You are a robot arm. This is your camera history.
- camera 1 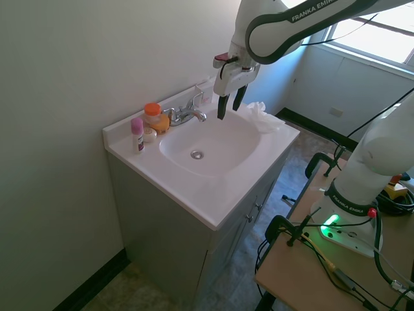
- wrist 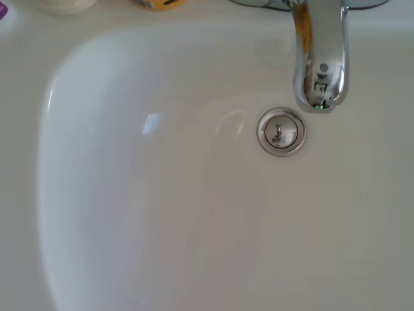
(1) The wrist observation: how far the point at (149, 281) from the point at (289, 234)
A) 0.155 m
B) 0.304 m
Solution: A) 0.155 m
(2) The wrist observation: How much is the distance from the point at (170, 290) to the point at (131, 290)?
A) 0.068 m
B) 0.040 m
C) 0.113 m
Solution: B) 0.040 m
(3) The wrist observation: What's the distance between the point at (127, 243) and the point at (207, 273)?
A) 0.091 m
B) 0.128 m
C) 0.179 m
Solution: A) 0.091 m
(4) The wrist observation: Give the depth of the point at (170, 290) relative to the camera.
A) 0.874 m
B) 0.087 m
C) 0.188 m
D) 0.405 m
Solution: D) 0.405 m
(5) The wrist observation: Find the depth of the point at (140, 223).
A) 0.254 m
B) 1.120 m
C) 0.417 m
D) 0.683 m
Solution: C) 0.417 m
